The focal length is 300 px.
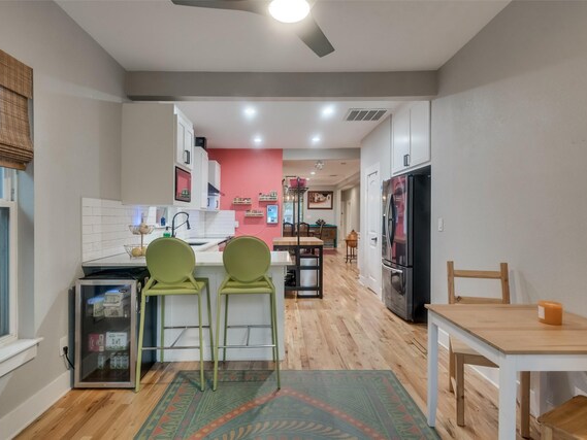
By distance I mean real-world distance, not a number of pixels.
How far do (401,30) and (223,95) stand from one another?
167cm

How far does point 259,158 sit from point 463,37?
14.0ft

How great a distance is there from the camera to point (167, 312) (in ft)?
8.44

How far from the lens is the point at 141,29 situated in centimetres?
226

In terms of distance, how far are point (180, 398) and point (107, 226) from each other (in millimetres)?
1589

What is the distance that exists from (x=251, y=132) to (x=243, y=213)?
6.11ft

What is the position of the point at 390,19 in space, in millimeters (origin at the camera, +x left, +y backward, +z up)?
(-697, -2213, 1460)

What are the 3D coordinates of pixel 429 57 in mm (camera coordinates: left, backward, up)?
(-1226, -2781, 1477)

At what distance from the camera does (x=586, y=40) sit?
5.26 feet

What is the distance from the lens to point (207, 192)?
16.5ft

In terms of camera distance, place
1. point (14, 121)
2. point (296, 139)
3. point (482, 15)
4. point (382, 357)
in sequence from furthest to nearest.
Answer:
point (296, 139) > point (382, 357) > point (482, 15) > point (14, 121)

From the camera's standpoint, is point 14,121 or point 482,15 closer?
point 14,121

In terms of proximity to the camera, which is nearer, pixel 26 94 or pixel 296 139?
pixel 26 94

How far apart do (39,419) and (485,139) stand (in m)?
3.61

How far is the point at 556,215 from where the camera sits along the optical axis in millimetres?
1762

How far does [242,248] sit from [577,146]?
2.02 metres

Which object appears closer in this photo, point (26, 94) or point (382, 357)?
point (26, 94)

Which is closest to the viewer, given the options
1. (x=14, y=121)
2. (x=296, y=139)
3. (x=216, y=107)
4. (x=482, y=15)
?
(x=14, y=121)

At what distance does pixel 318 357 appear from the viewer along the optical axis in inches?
106

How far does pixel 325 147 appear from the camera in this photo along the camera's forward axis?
20.6ft

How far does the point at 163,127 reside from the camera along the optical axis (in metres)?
2.87

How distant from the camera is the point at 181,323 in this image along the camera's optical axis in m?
2.58

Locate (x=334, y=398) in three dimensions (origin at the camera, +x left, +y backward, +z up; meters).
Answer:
(-0.28, -2.07, -1.22)
